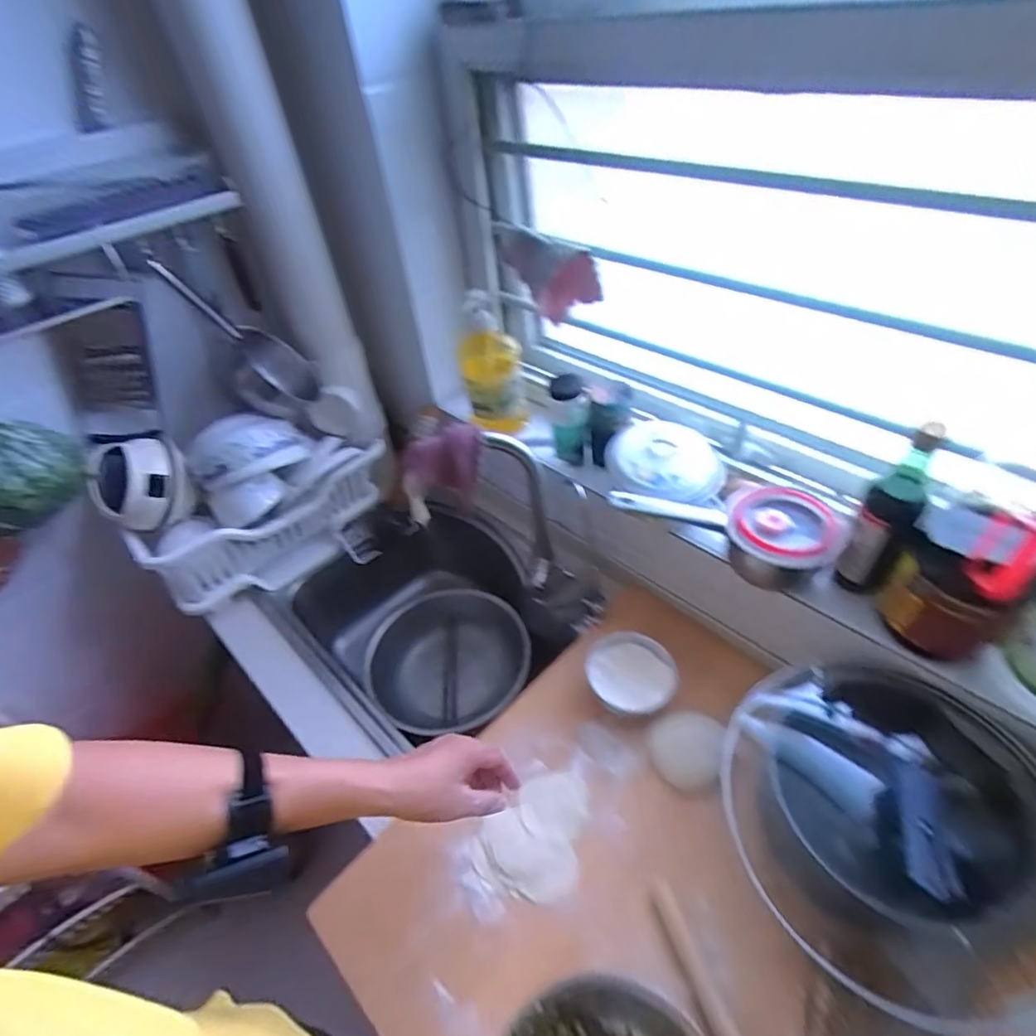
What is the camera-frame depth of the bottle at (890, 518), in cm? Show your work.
Edges: (935, 422), (850, 591)
Physical size across the line of sight ≈ 21.9 cm
Size in the image = √((935 − 850)² + (591 − 422)²) = 189 px
Focal length ≈ 560 px
Depth = focal length × physical size / size in the image = 560 × 21.9 / 189 = 64.9 cm
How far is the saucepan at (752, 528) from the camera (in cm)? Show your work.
Edges: (612, 491), (790, 592)
Physical size across the line of sight ≈ 27.5 cm
Size in the image = √((790 − 612)² + (592 − 491)²) = 205 px
Depth = focal length × physical size / size in the image = 560 × 27.5 / 205 = 75.1 cm
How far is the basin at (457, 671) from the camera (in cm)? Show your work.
Edges: (363, 662), (531, 662)
Physical size across the line of sight ≈ 34.9 cm
Size in the image = 531 − 363 = 168 px
Depth = focal length × physical size / size in the image = 560 × 34.9 / 168 = 116.3 cm
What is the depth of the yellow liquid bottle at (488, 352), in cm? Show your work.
Edges: (480, 289), (499, 431)
Physical size across the line of sight ≈ 25.5 cm
Size in the image = √((499 − 480)² + (431 − 289)²) = 143 px
Depth = focal length × physical size / size in the image = 560 × 25.5 / 143 = 99.9 cm
